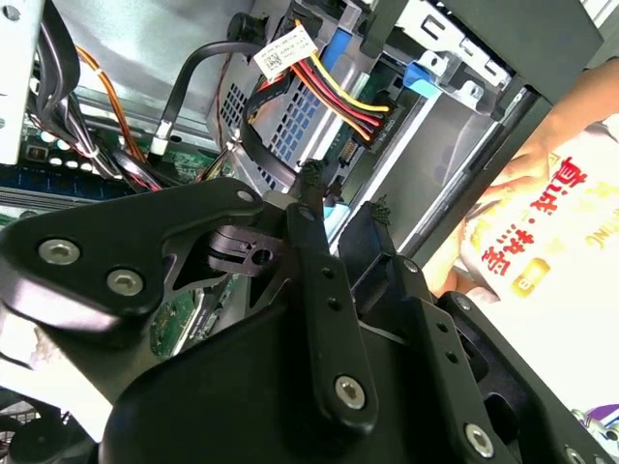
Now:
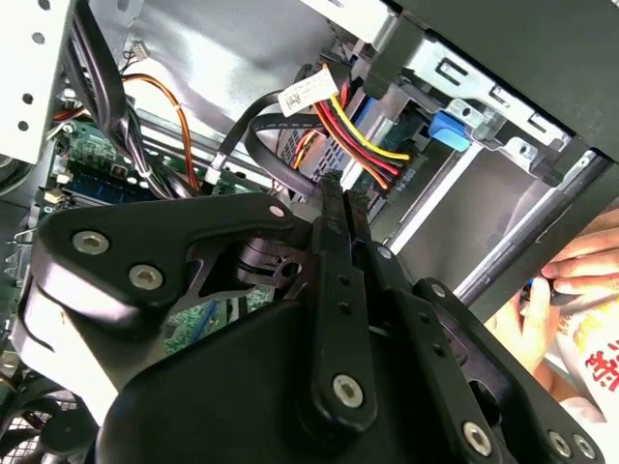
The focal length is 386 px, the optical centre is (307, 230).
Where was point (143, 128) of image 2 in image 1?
hidden
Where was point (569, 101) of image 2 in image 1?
[516, 47]
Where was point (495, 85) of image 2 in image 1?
[464, 37]
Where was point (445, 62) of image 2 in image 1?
[428, 18]
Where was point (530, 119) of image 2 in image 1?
[486, 65]
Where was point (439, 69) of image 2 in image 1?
[423, 25]
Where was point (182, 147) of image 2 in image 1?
[106, 116]
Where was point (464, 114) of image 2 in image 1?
[432, 64]
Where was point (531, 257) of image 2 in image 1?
[479, 183]
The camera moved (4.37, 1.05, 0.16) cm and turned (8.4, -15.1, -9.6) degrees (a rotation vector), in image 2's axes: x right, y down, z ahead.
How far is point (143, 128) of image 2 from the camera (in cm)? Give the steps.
Same point in image 1: hidden, so can't triangulate
Depth ≈ 28.7 cm
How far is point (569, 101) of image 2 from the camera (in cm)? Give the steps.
Same point in image 1: (516, 47)
Lens distortion: small
Without the rotation = (516, 47) rotated by (-8.4, 15.1, 9.6) degrees = (685, 133)
Shift in x = 685 - 569 = 116 px
Pixels from centre = 685 - 307 = 378 px
Depth = (focal length · move right - pixels from centre · move ahead) / shift = (386 · 4.37 - 378 · 0.16) / 116 = (1686.82 - 60.48) / 116 = 1626.34 / 116 = 14.0 cm
